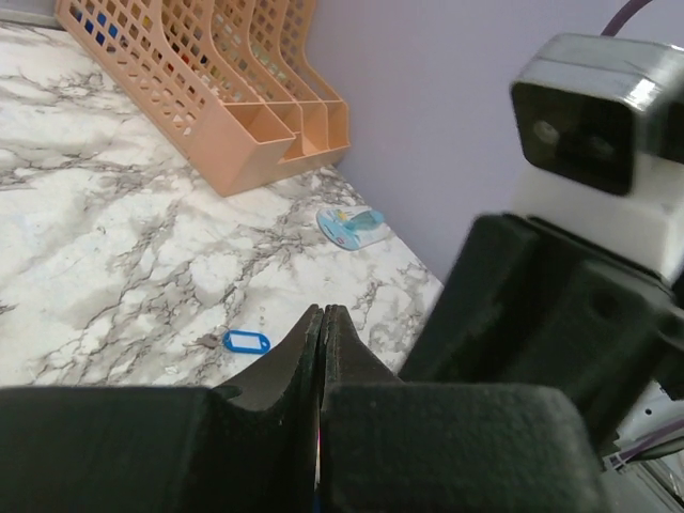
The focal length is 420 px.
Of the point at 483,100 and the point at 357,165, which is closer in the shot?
the point at 483,100

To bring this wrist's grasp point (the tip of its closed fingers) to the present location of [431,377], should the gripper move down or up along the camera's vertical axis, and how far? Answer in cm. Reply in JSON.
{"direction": "down", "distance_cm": 2.2}

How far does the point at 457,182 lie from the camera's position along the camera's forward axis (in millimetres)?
713

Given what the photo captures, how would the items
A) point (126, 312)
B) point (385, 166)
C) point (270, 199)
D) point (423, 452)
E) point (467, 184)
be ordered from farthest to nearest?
point (385, 166), point (467, 184), point (270, 199), point (126, 312), point (423, 452)

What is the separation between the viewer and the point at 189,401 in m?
0.03

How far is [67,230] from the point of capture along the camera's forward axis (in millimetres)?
351

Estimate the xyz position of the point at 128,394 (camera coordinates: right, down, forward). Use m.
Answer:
(-0.017, 0.011, 0.033)

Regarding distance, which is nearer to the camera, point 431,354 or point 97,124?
point 431,354

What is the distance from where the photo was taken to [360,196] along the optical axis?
755mm

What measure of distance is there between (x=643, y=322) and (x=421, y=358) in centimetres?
6.7

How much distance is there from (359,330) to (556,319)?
1.300 feet

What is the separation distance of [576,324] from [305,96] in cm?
64.3

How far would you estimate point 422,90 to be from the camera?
0.69 m

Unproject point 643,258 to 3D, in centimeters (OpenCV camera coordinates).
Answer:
(9.7, -0.1, 13.5)

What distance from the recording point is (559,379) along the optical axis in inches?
4.77

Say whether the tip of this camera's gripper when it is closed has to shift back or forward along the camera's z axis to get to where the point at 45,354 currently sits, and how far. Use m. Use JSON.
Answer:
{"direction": "forward", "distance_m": 0.134}

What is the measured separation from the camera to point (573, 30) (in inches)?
22.95

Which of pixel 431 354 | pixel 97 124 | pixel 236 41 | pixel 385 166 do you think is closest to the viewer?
pixel 431 354

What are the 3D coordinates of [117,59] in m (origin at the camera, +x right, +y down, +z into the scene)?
(-0.279, -0.247, 0.505)

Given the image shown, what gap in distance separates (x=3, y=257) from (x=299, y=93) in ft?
1.65

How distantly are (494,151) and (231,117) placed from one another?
1.393 feet

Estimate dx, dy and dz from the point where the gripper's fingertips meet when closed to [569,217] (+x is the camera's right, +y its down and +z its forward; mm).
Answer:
(88, -35, 2)

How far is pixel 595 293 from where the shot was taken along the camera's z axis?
0.12 m

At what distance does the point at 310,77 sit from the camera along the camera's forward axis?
2.416 ft

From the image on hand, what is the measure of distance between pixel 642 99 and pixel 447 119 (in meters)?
0.62

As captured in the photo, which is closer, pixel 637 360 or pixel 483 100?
pixel 637 360

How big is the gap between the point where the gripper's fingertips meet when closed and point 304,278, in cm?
36.4
